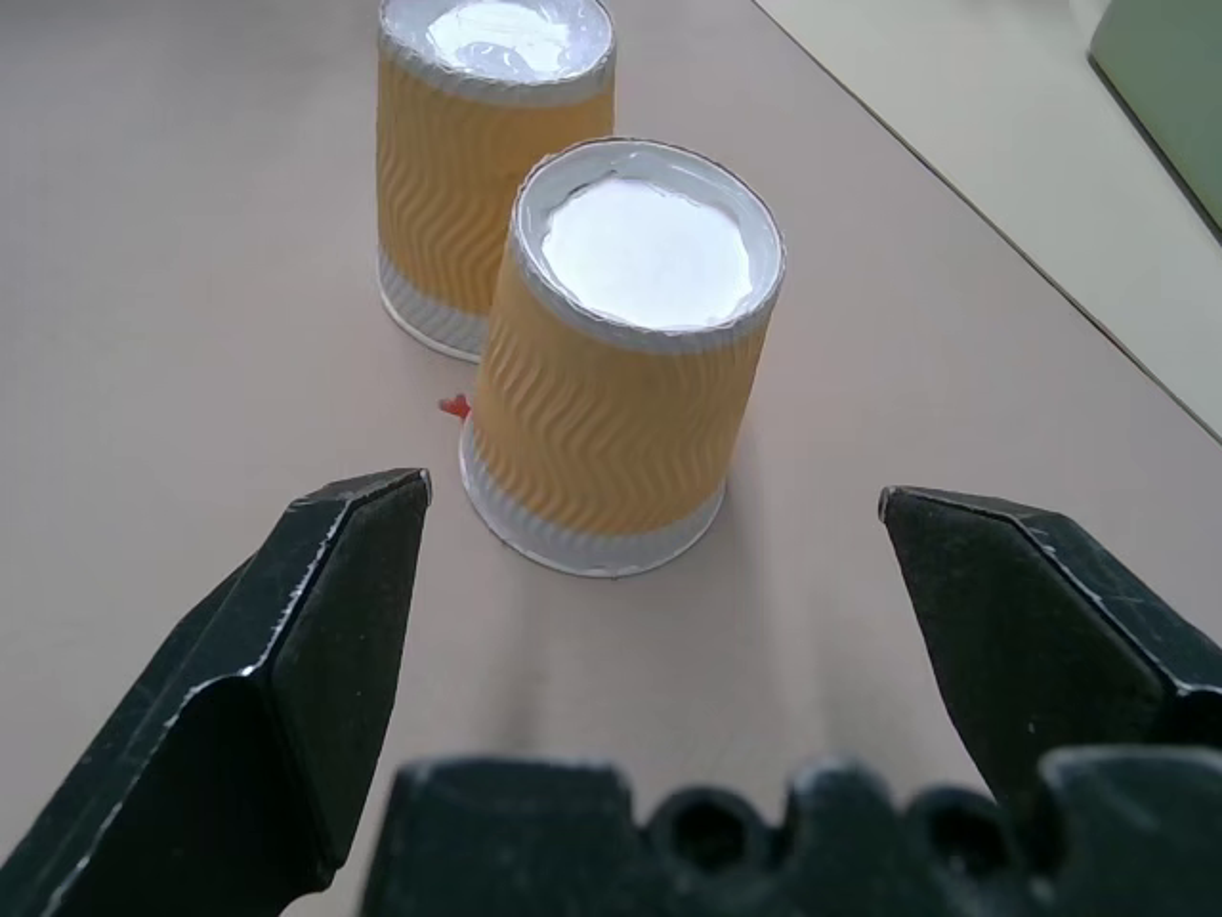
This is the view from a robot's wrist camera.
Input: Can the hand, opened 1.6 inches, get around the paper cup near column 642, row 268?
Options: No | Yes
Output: No
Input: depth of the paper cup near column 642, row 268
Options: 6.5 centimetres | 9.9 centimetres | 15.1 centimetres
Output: 15.1 centimetres
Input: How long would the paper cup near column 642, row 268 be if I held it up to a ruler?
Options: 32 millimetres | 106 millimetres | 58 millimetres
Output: 106 millimetres
